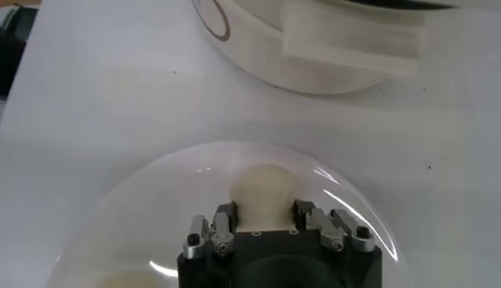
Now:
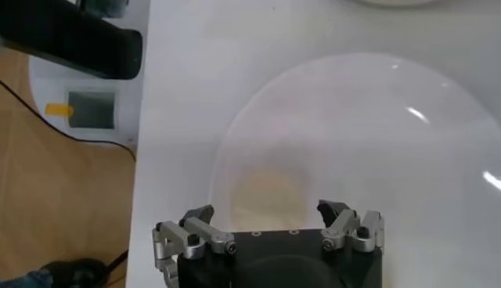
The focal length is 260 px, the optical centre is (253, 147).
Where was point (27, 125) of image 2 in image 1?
out of view
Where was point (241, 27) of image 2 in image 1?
[133, 90]
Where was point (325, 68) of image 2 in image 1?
[215, 151]
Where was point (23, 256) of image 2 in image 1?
out of view
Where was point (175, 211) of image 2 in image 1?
out of view
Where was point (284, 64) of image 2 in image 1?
[176, 138]
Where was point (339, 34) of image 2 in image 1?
[242, 110]
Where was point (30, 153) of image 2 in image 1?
out of view
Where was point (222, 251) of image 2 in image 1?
on the gripper
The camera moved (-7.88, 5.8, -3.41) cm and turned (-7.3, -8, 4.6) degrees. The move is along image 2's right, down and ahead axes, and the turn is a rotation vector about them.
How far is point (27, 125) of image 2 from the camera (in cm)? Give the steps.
In image 1: out of view, so can't triangulate
Depth ≈ 110.3 cm
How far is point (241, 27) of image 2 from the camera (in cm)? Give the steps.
In image 1: (133, 90)
Lens distortion: small
Without the rotation = (133, 90) rotated by (7.3, 8, -4.6) degrees = (166, 67)
Shift in x = 166 − 241 = -75 px
Pixels from centre = 166 − 253 = -87 px
Depth = (focal length × move right − pixels from centre × move ahead) / shift = (260 × (-7.88) − (-87) × (-3.41)) / (-75) = (-2048.8 − 296.67) / (-75) = -2345.47 / (-75) = 31.3 cm
